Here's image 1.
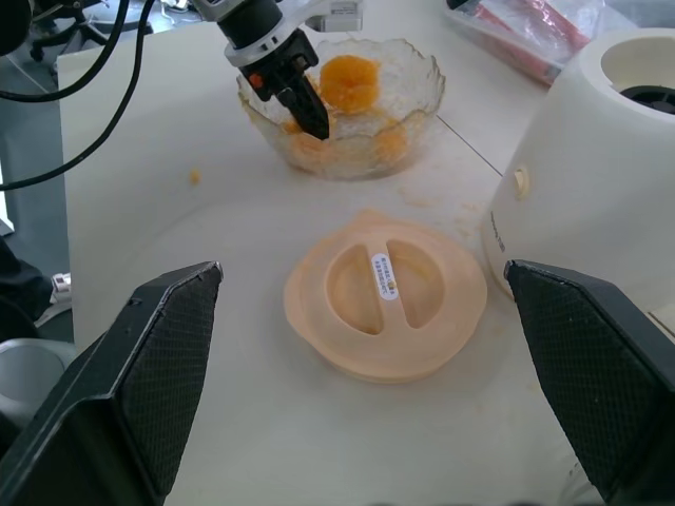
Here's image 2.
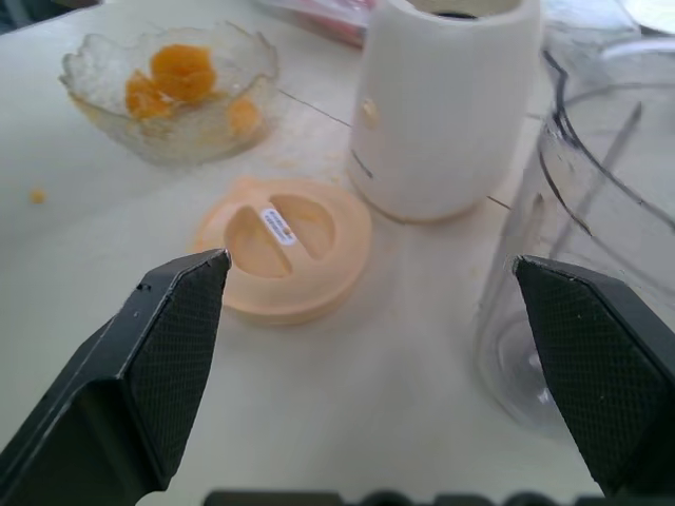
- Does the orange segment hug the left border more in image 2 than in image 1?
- Yes
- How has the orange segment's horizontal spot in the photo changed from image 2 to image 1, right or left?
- Right
